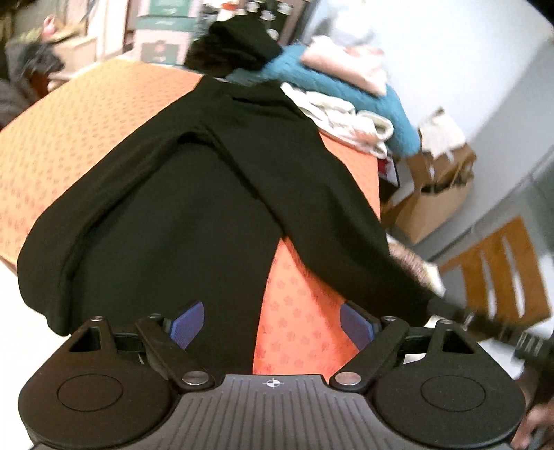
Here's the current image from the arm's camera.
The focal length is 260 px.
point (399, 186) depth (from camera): 1027mm.
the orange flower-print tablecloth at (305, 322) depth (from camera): 297mm.
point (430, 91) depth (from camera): 971mm.
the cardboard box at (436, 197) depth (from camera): 797mm.
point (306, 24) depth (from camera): 852mm.
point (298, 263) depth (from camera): 340mm.
